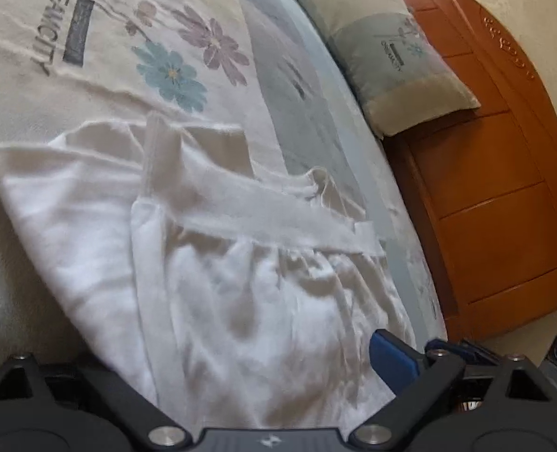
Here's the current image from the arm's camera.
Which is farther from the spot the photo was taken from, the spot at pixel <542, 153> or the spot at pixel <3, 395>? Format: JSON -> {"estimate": "spot at pixel <542, 153>"}
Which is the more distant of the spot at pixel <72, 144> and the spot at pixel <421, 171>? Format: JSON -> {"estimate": "spot at pixel <421, 171>"}
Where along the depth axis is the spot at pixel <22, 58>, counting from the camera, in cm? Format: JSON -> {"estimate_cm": 11.9}
